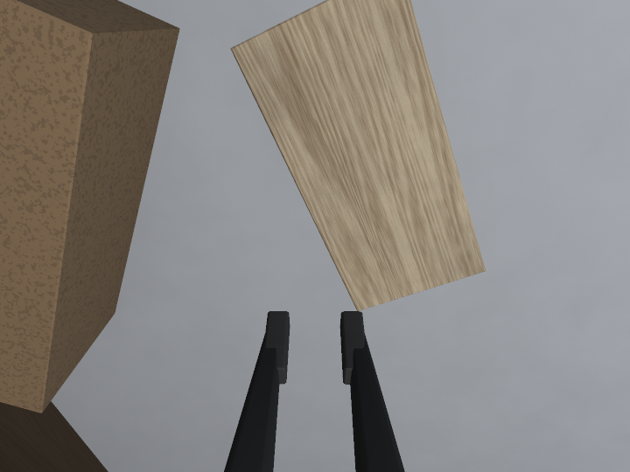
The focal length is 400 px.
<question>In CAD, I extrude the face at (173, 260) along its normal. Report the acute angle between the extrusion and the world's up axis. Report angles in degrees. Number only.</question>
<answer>0</answer>
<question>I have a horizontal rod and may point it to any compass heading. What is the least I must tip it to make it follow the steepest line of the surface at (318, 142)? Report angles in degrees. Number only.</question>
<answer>0</answer>
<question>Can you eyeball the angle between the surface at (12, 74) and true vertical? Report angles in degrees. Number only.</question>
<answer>90</answer>
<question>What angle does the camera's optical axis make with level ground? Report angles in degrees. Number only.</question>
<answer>61</answer>
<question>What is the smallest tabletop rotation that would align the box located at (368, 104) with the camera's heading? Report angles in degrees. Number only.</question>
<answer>27</answer>
